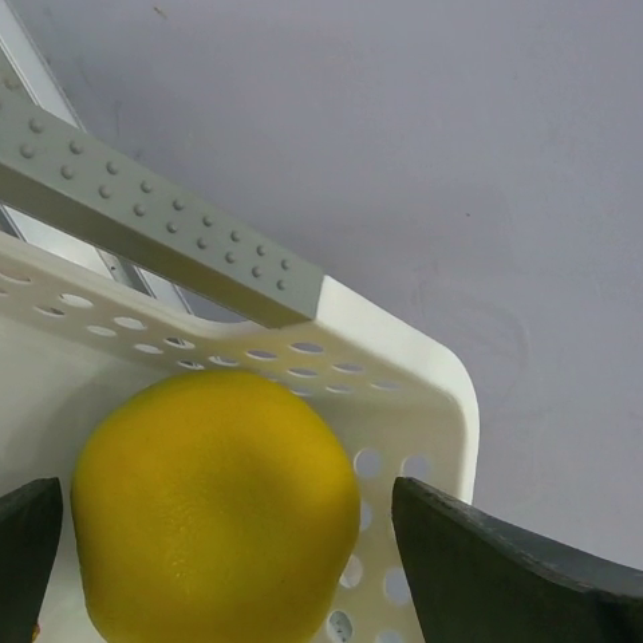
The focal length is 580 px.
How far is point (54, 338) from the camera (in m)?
0.16
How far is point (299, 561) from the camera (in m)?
0.13
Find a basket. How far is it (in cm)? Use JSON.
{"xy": [59, 302], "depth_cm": 13.4}
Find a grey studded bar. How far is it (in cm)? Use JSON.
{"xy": [99, 188], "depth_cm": 9.1}
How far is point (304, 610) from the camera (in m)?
0.13
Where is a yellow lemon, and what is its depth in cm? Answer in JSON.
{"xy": [216, 489], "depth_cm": 12.8}
